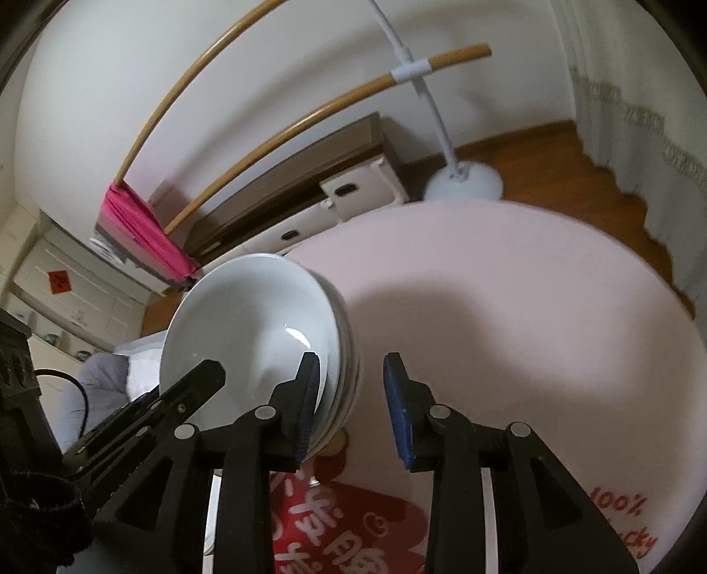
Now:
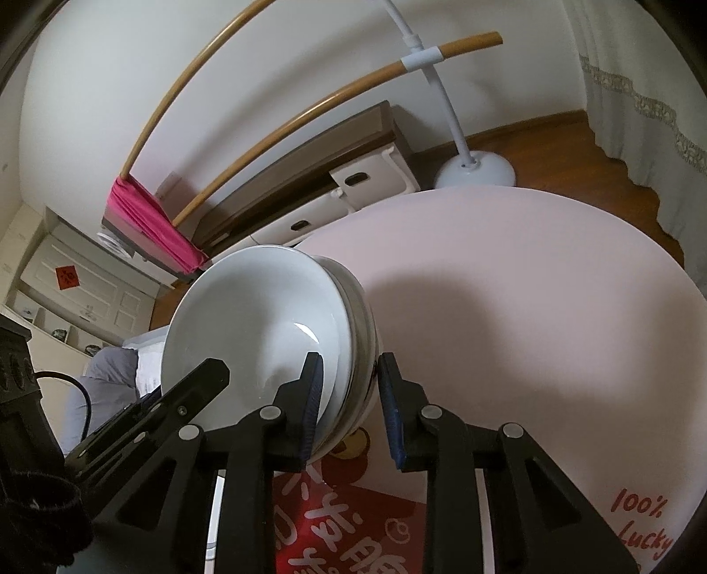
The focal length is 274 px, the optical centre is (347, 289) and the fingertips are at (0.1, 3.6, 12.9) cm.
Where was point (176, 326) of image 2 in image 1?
[174, 329]
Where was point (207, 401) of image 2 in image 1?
[202, 402]
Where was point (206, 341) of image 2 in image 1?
[202, 345]
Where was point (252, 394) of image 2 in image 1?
[245, 396]
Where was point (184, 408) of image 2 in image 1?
[183, 406]
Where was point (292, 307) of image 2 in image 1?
[285, 313]
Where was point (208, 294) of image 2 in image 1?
[204, 300]
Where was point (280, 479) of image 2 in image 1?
[271, 477]
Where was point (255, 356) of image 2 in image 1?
[248, 360]
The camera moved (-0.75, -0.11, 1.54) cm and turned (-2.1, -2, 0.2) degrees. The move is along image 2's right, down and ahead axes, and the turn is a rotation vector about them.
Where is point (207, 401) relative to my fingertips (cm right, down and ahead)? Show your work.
In image 1: (202, 402)
Lens distortion: too large to triangulate
Estimated depth ≈ 12.7 cm
Right of the camera ≈ -7.7 cm
Down from the camera ≈ 6.2 cm
Offset = (right, down, depth) − fingertips = (-7.7, 6.2, 12.7) − (0.1, 3.6, 12.9) = (-7.8, 2.6, -0.2) cm
Between the fingers? no
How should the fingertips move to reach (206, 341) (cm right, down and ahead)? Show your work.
In image 1: (202, 345)
Lens distortion: too large to triangulate
Estimated depth ≈ 16.2 cm
Right of the camera ≈ -9.4 cm
Down from the camera ≈ 3.4 cm
Offset = (right, down, depth) − fingertips = (-9.4, 3.4, 16.2) − (0.1, 3.6, 12.9) = (-9.5, -0.2, 3.3) cm
Between the fingers? no
